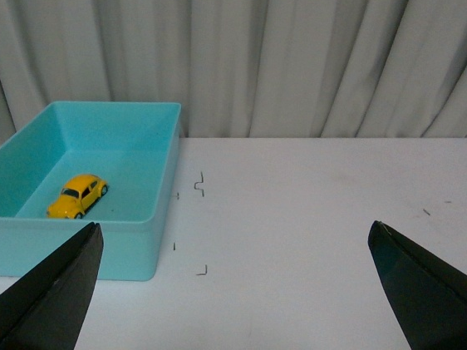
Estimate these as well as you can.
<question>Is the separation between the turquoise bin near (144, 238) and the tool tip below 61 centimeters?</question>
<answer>Yes</answer>
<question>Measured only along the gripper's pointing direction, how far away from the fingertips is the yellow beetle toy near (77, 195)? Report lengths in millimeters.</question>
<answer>Roughly 281 millimeters</answer>
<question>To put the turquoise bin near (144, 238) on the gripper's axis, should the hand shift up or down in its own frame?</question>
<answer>Down</answer>
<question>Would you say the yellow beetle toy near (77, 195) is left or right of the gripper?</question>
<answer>Left</answer>
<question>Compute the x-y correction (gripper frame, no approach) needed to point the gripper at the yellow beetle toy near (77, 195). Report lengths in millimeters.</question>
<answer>Left: 174 millimeters; down: 200 millimeters</answer>
